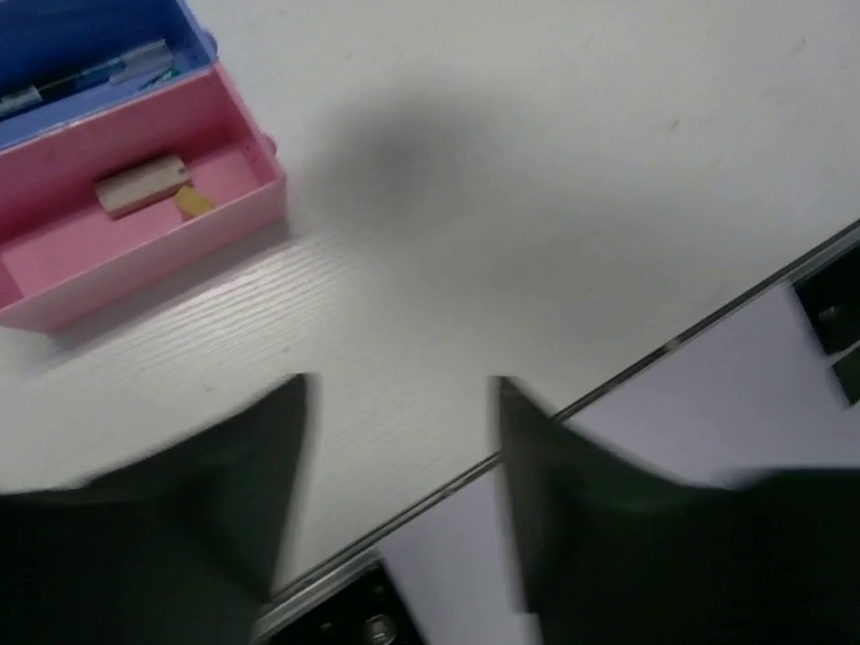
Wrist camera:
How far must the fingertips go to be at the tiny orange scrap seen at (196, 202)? 258 millimetres
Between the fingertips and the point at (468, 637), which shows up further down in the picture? the point at (468, 637)
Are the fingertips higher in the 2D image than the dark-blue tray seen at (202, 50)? no
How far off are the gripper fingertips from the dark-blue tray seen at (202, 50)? 256 millimetres
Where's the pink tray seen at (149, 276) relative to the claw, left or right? left
